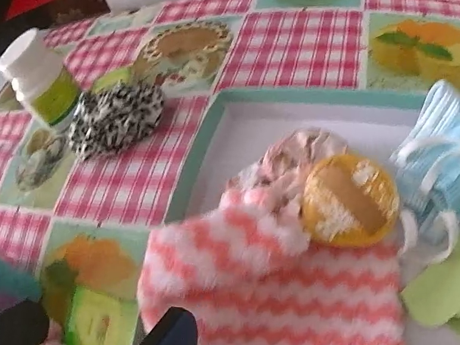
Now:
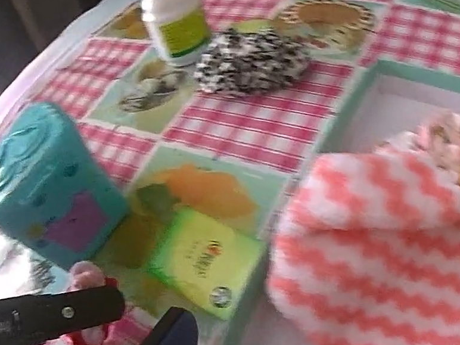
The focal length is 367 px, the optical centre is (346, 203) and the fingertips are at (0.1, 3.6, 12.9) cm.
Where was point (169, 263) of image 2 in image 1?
[77, 340]
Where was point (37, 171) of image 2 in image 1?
out of view
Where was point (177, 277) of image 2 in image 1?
out of view
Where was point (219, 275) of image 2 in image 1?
[113, 344]
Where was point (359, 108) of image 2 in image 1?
[209, 147]
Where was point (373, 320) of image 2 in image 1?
out of view
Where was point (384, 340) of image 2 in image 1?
out of view
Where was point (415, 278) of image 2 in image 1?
[278, 312]
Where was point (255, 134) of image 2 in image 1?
[128, 192]
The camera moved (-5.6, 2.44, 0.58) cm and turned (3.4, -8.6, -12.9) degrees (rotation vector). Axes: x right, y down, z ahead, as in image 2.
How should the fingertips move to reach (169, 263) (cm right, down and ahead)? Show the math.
Same point in image 1: (77, 340)
Lens distortion: too large to triangulate
Estimated depth ~ 17.7 cm
Right of the camera ~ -9.4 cm
Down from the camera ~ 3.2 cm
Offset = (right, down, depth) - fingertips = (-9.4, 3.2, 17.7) - (0.1, 3.6, 12.9) = (-9.5, -0.4, 4.8) cm
Between the fingers? no
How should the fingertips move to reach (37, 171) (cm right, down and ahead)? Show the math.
Same point in image 1: out of view, so can't triangulate
Estimated depth ~ 14.3 cm
Right of the camera ~ -16.5 cm
Down from the camera ~ -1.7 cm
Offset = (right, down, depth) - fingertips = (-16.5, -1.7, 14.3) - (0.1, 3.6, 12.9) = (-16.6, -5.3, 1.4) cm
Between the fingers? no
